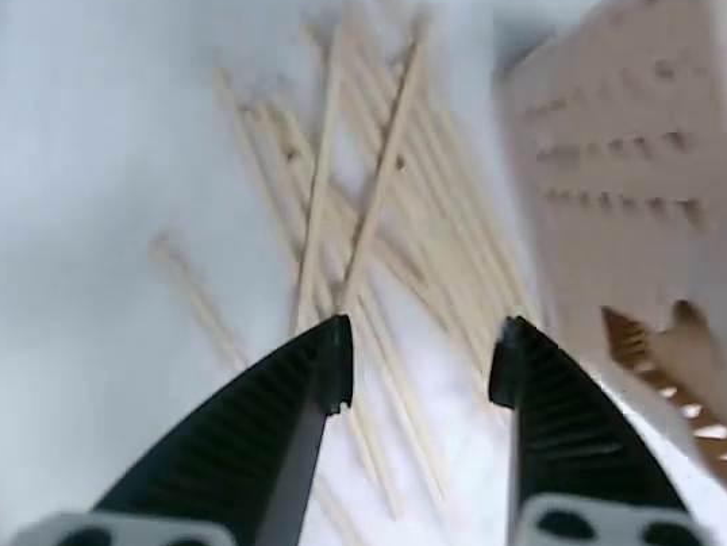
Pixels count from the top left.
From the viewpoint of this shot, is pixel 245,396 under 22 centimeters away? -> Yes.
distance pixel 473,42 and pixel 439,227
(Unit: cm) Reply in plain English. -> Close to 8 centimeters.
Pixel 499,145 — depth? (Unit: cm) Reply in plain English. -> 26 centimeters or so.
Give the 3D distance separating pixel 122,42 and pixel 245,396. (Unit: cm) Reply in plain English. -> It's about 20 centimeters.
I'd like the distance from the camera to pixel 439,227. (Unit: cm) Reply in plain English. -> That's 26 centimeters.
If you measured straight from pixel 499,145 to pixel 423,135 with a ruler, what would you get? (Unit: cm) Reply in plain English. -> It comes to 3 centimeters.
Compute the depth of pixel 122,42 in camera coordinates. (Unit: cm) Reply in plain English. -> Estimated at 25 centimeters.
